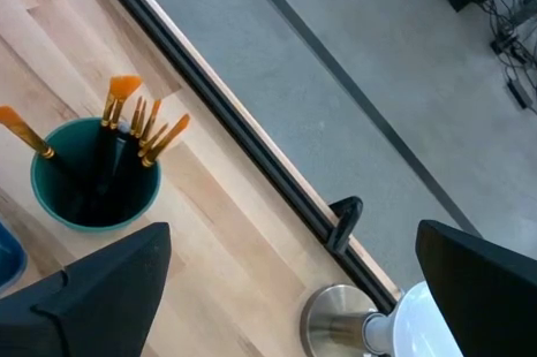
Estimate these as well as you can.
How far do the fingertips need to slide left or right to match up with the green cup in mm? A rough figure will do. Spell it out.
Answer: Left by one hundred fifty-nine millimetres.
The black frame rail seen at column 332, row 233: how far in front of the fingers, along the direction the hand points in mm? A rough figure will do. Spell it out.
Answer: Three hundred ten millimetres.
TCP to the round metal stand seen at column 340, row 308, side/vertical/depth components in mm? A rough figure will do. Spell it out.
Answer: Right by seventy-two millimetres, then down by two hundred thirty-seven millimetres, then forward by two hundred fifty-five millimetres.
